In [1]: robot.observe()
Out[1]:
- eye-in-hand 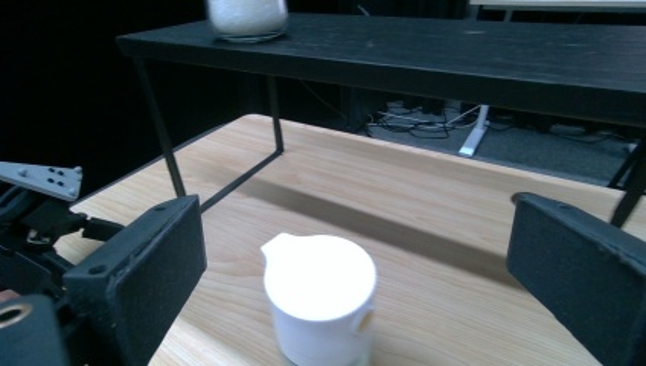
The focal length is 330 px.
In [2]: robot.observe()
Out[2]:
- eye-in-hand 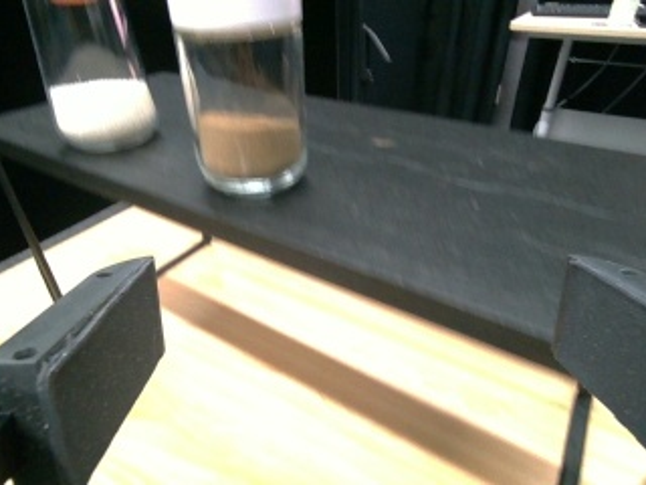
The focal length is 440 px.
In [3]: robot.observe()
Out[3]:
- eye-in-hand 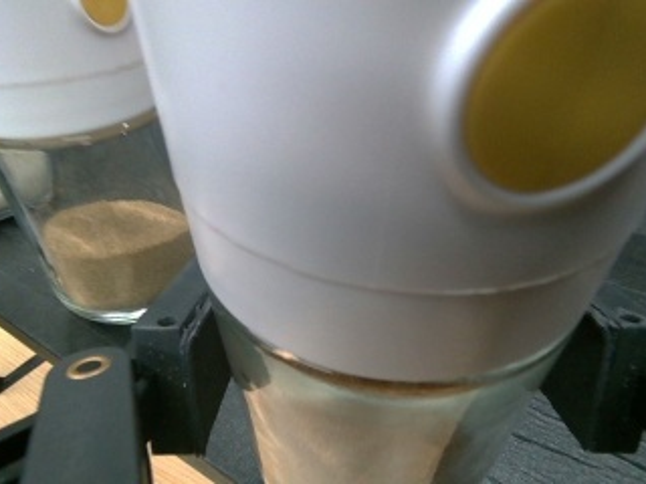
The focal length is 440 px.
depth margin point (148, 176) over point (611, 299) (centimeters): 6.9
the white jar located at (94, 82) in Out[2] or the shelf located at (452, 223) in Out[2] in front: shelf
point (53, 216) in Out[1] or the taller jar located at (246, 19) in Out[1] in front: taller jar located at (246, 19) in Out[1]
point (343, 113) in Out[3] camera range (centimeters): 3.6
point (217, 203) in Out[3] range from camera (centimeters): 4.8
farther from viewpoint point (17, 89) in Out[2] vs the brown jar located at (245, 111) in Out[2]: point (17, 89) in Out[2]
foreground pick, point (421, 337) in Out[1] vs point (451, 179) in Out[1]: point (421, 337) in Out[1]
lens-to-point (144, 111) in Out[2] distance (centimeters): 29.3
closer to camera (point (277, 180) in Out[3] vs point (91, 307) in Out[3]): point (277, 180) in Out[3]
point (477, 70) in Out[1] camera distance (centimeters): 18.8
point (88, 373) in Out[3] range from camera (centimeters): 6.4
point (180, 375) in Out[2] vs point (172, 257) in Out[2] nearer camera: point (180, 375) in Out[2]
